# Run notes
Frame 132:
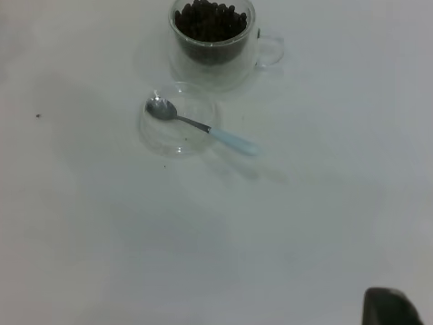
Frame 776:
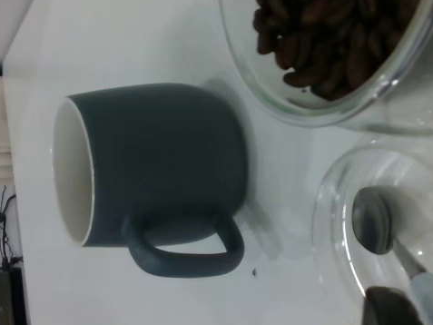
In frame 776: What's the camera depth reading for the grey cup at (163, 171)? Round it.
11 in
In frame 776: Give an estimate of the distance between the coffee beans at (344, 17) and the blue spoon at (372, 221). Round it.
4 in
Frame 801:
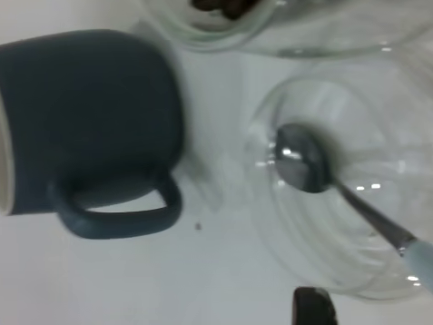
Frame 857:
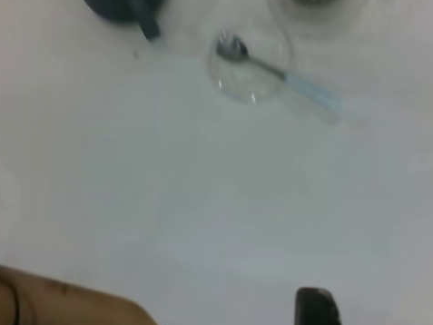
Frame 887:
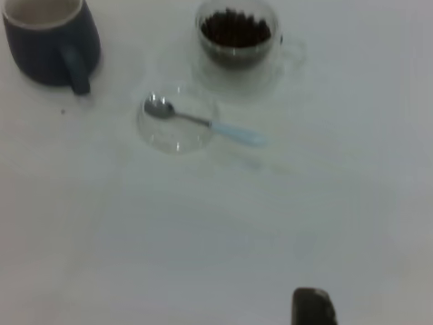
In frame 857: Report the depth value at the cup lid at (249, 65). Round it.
22 in
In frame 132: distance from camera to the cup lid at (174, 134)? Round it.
22 in
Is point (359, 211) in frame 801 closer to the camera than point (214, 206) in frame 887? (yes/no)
yes
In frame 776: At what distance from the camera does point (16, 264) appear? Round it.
53 in
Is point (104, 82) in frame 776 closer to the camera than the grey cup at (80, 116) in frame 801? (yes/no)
no
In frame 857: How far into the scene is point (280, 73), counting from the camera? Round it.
22 in
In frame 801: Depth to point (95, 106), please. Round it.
10 in
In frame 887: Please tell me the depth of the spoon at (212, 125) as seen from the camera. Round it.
23 in
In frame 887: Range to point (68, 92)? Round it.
24 in
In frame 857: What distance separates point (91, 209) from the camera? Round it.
21 in
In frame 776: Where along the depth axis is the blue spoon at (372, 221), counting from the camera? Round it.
9 in
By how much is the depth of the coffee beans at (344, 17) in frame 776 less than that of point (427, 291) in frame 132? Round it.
13 in
